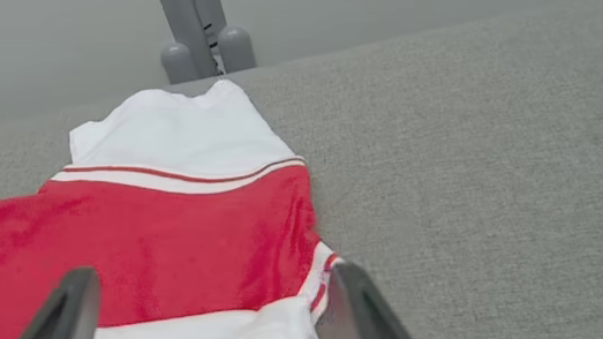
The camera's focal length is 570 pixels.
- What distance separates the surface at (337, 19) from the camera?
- 0.704m
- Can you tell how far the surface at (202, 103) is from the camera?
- 0.391m
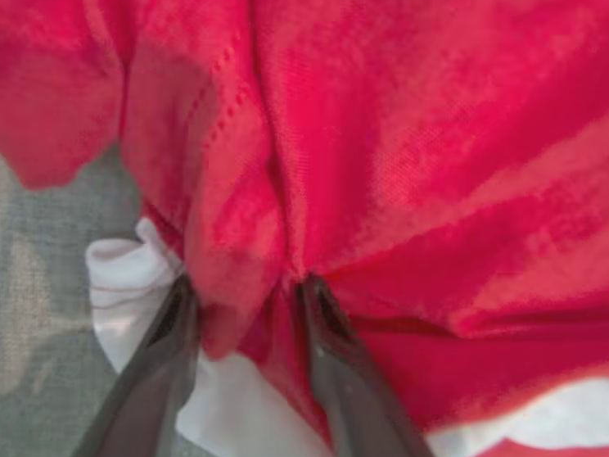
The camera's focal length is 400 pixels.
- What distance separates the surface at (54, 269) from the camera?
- 0.087m
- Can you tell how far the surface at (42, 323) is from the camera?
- 0.087m
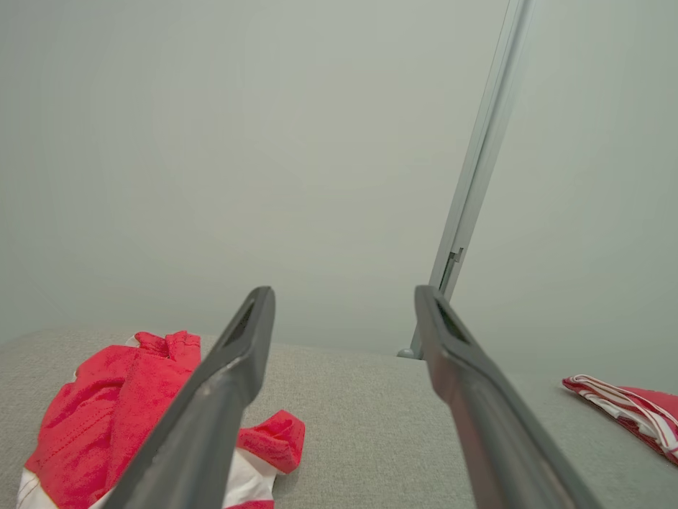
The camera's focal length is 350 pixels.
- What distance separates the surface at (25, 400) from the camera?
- 0.321m
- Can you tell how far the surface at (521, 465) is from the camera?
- 0.055m
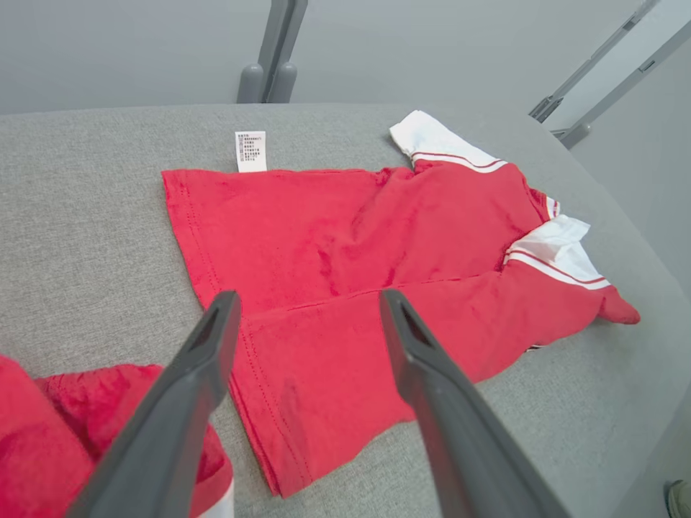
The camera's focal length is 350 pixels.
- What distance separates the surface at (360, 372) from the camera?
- 0.232m
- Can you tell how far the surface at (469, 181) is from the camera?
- 0.397m
